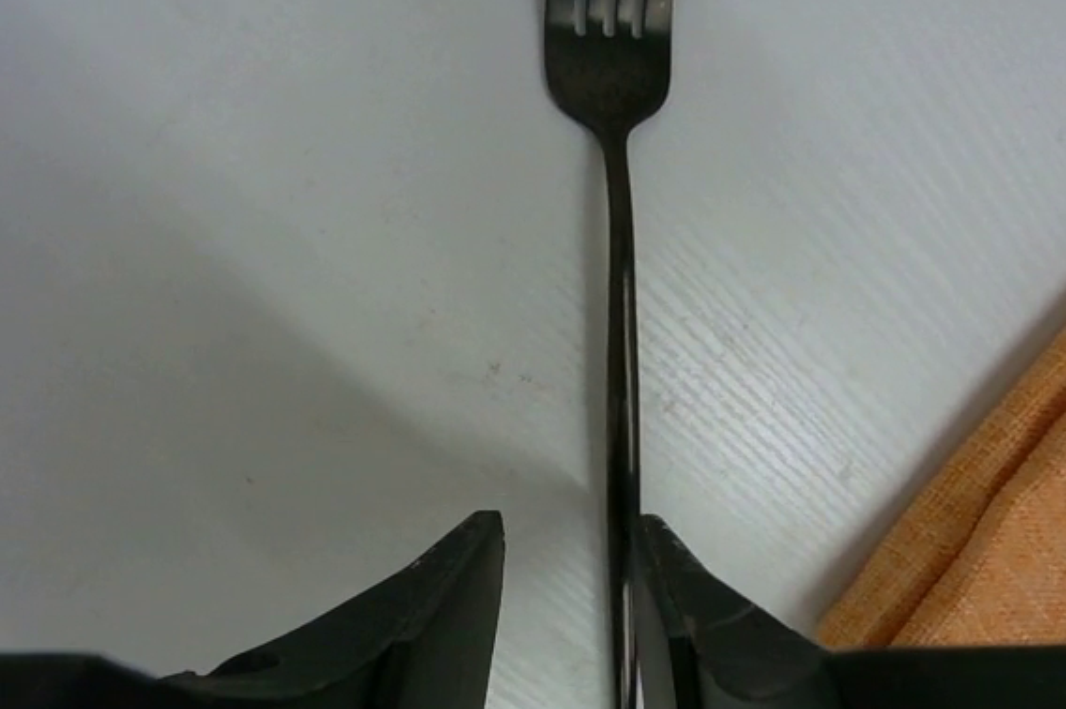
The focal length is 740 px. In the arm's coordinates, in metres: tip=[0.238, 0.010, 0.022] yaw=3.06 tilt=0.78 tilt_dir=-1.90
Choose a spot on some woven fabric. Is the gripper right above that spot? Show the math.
Woven fabric: pixel (1057, 529)
Spot straight below the gripper: (562, 507)
Error right in the picture ≈ 0.120 m
Error up in the picture ≈ -0.010 m
Picture right, in the arm's axes = (cos(yaw), sin(yaw)) = (cos(3.06), sin(3.06)) = (-0.997, 0.082)
Picture up, in the arm's axes = (-sin(yaw), cos(yaw)) = (-0.082, -0.997)
Move = error right × picture right + error up × picture up = 0.120 × (-0.997, 0.082) + (-0.010) × (-0.082, -0.997) = (-0.119, 0.020) m
Target = tip + move = (0.238, 0.010) + (-0.119, 0.020) = (0.119, 0.030) m
Distance to move = √((-0.119)² + 0.020²) = 0.121 m
Lined up (within 0.02 m)? 0.121 ≥ 0.02, so no
